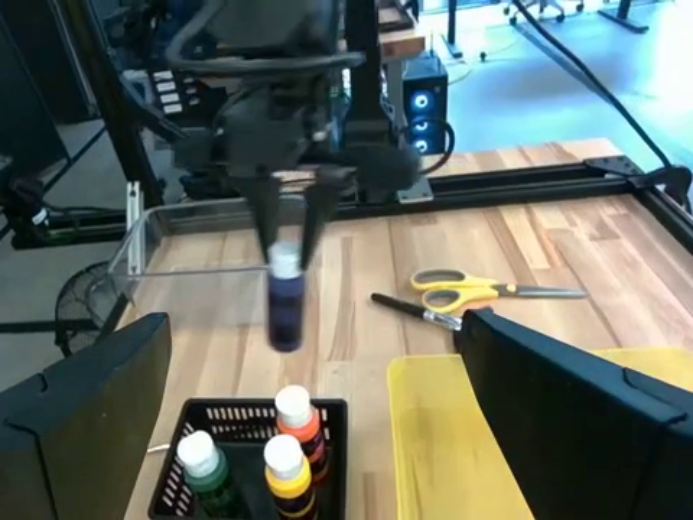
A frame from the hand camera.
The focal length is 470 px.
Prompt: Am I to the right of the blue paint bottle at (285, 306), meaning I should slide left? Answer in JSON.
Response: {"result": true}

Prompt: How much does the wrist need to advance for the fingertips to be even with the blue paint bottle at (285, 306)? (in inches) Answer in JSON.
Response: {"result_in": 9.8}

